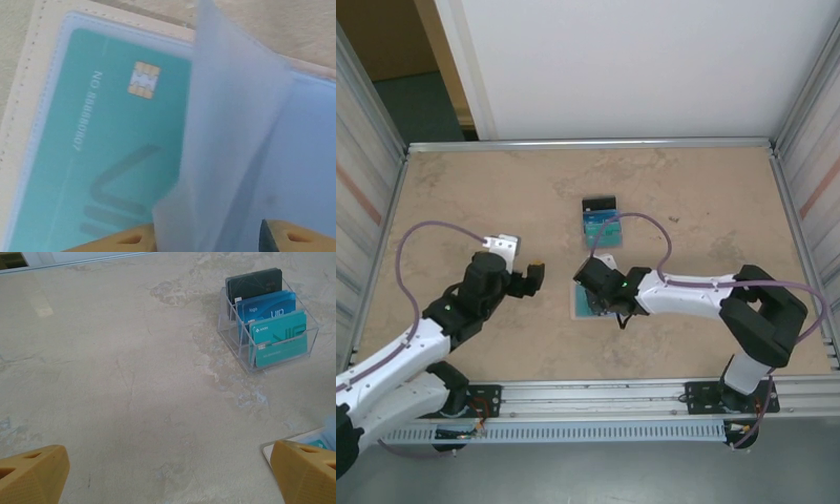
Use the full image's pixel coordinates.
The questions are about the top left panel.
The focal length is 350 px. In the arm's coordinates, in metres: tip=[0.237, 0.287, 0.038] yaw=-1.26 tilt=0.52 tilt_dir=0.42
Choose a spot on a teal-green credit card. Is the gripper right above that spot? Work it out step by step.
Teal-green credit card: pixel (96, 141)
Where the gripper would land: (219, 220)
Gap right in the image: about -0.041 m
Gap up in the image: about 0.025 m
Image right, in the arm's axes = (cos(yaw), sin(yaw)) = (cos(-1.26), sin(-1.26)) = (0.306, -0.952)
Image up, in the arm's axes = (-sin(yaw), cos(yaw)) = (0.952, 0.306)
Move = gap right * image right + gap up * image up = -0.041 * (0.306, -0.952) + 0.025 * (0.952, 0.306) = (0.011, 0.047) m
New position = tip + move = (0.237, 0.287) + (0.011, 0.047) = (0.248, 0.334) m
Length of the move = sqrt(0.011^2 + 0.047^2) = 0.048 m
Lined up (within 0.02 m)? 0.048 >= 0.02, so no
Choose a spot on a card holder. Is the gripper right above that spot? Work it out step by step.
Card holder: pixel (15, 134)
Where the gripper would land: (219, 220)
Gap right in the image: about -0.071 m
Gap up in the image: about 0.027 m
Image right, in the arm's axes = (cos(yaw), sin(yaw)) = (cos(-1.26), sin(-1.26)) = (0.306, -0.952)
Image up, in the arm's axes = (-sin(yaw), cos(yaw)) = (0.952, 0.306)
Move = gap right * image right + gap up * image up = -0.071 * (0.306, -0.952) + 0.027 * (0.952, 0.306) = (0.004, 0.076) m
New position = tip + move = (0.237, 0.287) + (0.004, 0.076) = (0.241, 0.363) m
Length of the move = sqrt(0.004^2 + 0.076^2) = 0.076 m
Lined up (within 0.02 m)? 0.076 >= 0.02, so no
